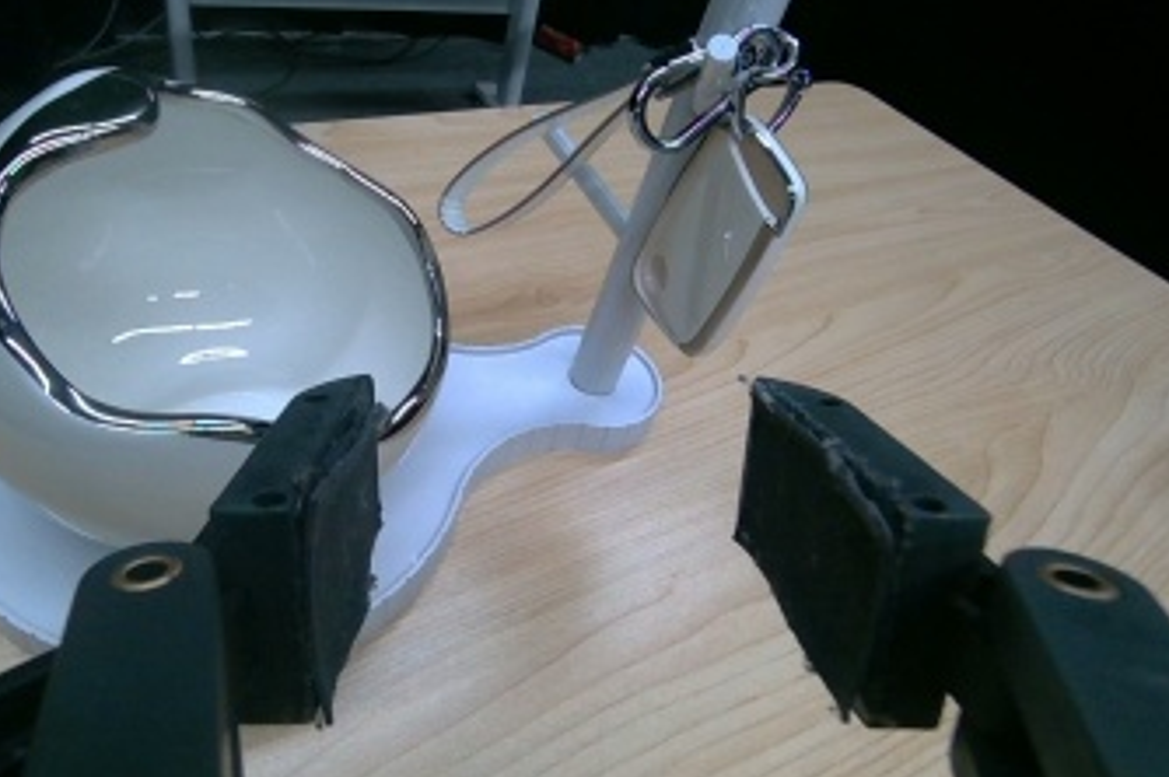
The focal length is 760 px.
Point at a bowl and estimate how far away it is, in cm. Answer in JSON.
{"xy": [176, 271], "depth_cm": 24.9}
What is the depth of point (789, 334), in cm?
38.1
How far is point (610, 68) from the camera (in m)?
2.199
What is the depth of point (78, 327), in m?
0.226
